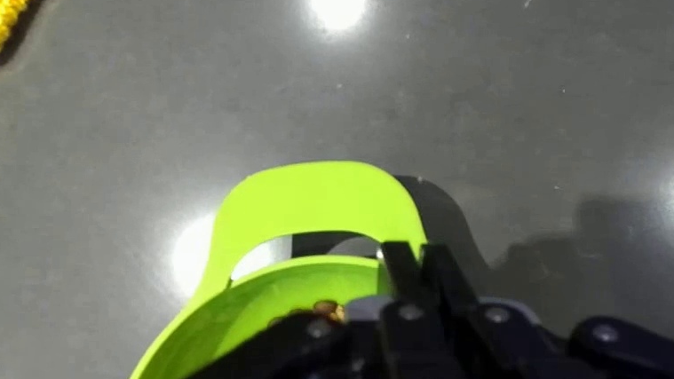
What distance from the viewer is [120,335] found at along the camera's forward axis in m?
0.36

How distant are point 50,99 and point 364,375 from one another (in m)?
0.32

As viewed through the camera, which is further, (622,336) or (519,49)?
(519,49)

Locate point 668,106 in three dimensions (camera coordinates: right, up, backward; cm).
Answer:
(16.8, 4.2, -34.4)

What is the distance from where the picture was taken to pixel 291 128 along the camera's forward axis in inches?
14.23

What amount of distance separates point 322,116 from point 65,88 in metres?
0.15

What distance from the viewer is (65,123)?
0.37 m

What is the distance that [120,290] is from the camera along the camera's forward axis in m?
0.36

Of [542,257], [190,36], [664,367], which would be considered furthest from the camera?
[190,36]

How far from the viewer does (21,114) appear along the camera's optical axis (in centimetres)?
37.7

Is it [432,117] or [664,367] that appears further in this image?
[432,117]

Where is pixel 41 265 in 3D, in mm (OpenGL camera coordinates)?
(-172, -44, -368)

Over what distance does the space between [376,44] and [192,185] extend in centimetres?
12.9

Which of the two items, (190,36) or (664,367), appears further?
(190,36)

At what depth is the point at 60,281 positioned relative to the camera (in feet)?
1.20

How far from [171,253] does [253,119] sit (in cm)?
8.8

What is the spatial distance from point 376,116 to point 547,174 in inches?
3.71

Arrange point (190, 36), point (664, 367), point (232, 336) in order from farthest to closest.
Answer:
point (190, 36), point (232, 336), point (664, 367)

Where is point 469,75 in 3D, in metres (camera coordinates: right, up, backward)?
(0.070, 0.060, -0.355)

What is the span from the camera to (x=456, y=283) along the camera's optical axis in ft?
0.48

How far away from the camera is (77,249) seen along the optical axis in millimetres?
367

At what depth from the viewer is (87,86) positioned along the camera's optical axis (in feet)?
1.23

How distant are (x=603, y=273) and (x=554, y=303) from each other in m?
0.03
